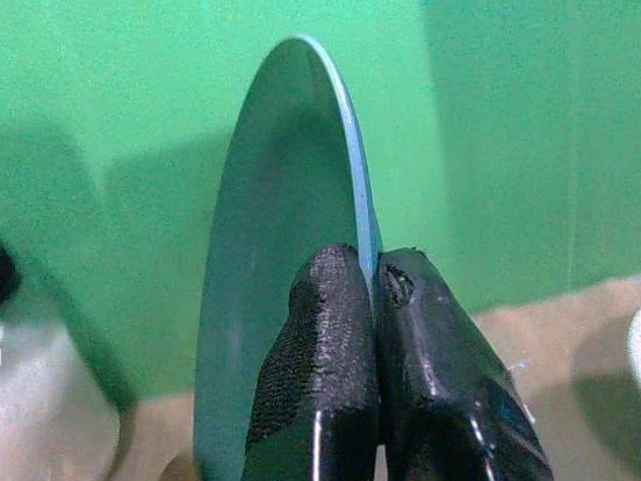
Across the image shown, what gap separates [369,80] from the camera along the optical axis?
10.89 inches

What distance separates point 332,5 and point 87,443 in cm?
29.6

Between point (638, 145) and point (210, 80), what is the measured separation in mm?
278

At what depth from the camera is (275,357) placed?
0.07m

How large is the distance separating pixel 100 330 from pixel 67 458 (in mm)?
84

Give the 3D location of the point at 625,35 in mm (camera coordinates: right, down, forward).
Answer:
(185, -124, 276)

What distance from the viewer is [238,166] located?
0.23m

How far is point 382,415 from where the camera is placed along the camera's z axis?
68mm

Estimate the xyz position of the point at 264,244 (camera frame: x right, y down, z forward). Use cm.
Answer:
(-2.6, 0.2, 22.2)

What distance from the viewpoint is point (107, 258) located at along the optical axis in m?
0.31

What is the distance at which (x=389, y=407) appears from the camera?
0.07 m

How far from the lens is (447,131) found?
29.3 cm

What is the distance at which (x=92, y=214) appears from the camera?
0.980ft

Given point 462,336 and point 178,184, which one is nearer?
point 462,336

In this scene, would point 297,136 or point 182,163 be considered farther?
point 182,163

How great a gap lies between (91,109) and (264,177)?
134 mm

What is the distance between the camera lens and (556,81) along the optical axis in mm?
284

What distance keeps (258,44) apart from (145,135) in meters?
0.09

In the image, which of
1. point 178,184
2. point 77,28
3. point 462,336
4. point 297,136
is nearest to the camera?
point 462,336

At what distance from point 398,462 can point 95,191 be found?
11.04 inches

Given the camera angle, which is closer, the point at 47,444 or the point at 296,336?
the point at 296,336

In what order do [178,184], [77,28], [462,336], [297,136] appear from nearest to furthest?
[462,336]
[297,136]
[77,28]
[178,184]

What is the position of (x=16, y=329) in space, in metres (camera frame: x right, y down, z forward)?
(-0.168, 0.049, 0.264)
